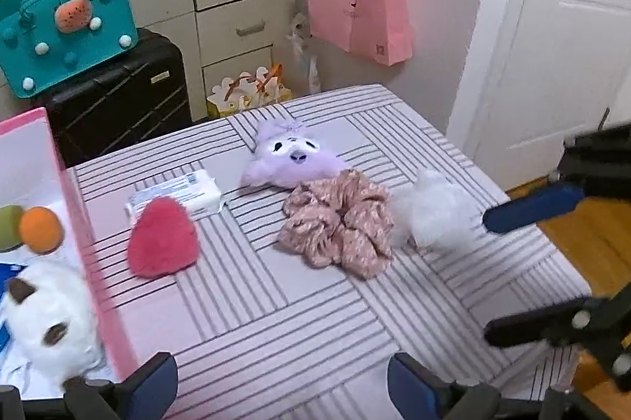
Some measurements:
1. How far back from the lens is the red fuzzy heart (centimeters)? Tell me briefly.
It's 33.0 centimetres away.
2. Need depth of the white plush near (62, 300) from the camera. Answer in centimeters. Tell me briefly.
About 25.3 centimetres.
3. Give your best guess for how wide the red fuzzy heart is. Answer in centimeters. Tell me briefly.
Close to 5.3 centimetres.
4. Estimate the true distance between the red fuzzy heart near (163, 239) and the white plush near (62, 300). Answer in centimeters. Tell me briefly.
Approximately 10.0 centimetres.
